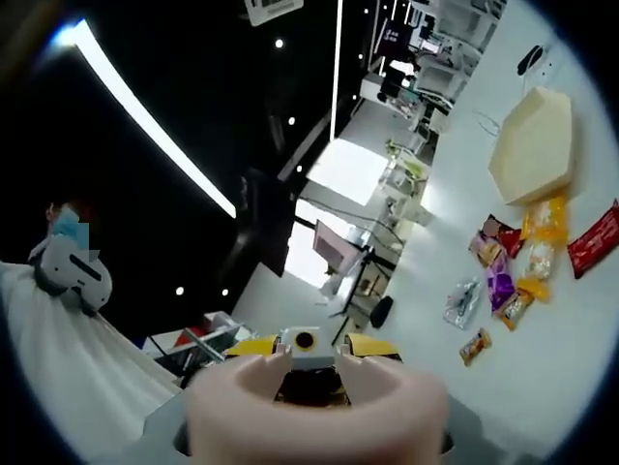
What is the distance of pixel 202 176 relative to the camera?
6.204 feet

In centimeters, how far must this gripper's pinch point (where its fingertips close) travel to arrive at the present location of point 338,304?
75.9

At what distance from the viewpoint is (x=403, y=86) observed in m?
2.674

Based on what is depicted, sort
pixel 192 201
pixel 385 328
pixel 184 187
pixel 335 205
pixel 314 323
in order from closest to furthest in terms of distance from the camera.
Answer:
pixel 385 328, pixel 184 187, pixel 192 201, pixel 314 323, pixel 335 205

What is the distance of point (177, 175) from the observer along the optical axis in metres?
2.062

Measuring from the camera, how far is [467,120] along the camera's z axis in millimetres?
459

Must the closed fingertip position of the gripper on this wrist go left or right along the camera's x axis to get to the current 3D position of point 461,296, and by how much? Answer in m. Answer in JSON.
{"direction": "right", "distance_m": 0.201}

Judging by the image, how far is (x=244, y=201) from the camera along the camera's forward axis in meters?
0.908

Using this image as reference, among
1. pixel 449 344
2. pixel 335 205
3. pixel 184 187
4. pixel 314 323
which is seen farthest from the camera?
pixel 335 205

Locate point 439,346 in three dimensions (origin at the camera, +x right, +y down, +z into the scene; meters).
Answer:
(0.188, 0.158, 0.233)

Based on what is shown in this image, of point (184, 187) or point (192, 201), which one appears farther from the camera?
point (192, 201)

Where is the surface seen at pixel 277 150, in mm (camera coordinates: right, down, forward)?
(-741, -1817, 3834)

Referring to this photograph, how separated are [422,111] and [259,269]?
4677 millimetres

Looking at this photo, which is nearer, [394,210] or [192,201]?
[192,201]

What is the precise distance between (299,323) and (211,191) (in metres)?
3.213

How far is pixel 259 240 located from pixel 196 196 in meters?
2.129

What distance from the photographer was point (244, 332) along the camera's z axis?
299.9 centimetres

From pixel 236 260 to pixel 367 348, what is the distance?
4383 millimetres

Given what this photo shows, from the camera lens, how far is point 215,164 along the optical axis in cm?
261.3

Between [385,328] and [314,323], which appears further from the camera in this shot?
[314,323]

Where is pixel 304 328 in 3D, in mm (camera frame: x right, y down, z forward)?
(-12, 118, 255)

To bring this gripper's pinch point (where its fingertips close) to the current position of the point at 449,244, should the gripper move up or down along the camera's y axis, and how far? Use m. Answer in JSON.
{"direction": "up", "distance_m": 0.046}

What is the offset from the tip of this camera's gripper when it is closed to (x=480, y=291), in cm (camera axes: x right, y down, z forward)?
(21.2, 1.3, 7.3)

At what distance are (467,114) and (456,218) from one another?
46.3 cm

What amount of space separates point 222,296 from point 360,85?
265.83 inches

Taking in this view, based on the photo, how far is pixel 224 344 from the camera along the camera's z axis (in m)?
2.536

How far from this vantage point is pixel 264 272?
4448mm
